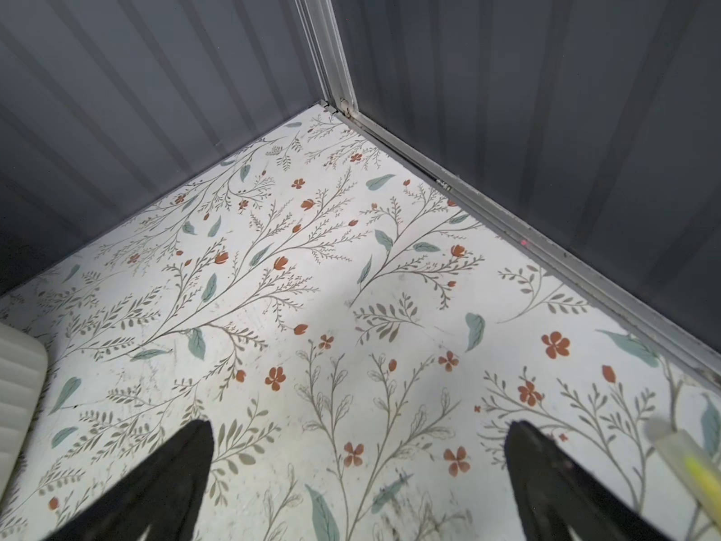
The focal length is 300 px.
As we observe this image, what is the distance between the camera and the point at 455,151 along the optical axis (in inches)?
13.18

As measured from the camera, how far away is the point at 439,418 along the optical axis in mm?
191

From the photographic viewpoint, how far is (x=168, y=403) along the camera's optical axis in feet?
0.802

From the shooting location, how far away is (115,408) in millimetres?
254

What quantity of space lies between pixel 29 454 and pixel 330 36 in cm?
52.9

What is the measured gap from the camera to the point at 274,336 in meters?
0.253

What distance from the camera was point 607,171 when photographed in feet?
0.666

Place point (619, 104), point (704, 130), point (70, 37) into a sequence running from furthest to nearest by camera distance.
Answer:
point (70, 37), point (619, 104), point (704, 130)

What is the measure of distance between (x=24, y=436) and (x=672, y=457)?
44.1cm

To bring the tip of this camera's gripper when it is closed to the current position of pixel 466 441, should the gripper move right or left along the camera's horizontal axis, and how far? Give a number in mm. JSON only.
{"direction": "right", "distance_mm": 64}

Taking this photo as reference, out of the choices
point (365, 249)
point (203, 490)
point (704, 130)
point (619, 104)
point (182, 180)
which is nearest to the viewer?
point (203, 490)

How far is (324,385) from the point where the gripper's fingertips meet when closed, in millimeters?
131

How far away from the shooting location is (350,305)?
0.250 metres

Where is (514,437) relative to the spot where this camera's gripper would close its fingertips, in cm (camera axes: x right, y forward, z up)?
(4.7, -0.3, 0.1)

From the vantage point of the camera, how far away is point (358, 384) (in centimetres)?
21.5

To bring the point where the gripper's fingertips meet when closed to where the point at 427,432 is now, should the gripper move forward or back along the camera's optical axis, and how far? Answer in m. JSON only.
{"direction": "forward", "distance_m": 0.094}

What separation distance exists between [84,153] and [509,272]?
502 millimetres

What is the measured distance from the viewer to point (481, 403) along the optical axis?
190mm

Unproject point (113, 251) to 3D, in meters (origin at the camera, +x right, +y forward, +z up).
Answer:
(-0.306, 0.375, 0.022)

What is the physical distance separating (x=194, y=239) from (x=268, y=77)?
25.0 cm

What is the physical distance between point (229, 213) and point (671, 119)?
0.378 meters

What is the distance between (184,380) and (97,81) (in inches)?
13.45

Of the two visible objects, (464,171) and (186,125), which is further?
(186,125)

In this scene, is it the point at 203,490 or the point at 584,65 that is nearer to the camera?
the point at 203,490

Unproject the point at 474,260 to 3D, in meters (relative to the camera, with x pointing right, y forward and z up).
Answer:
(0.091, 0.243, 0.008)

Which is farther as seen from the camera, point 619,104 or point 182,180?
point 182,180

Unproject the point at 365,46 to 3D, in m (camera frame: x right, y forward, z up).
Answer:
(0.006, 0.372, 0.262)
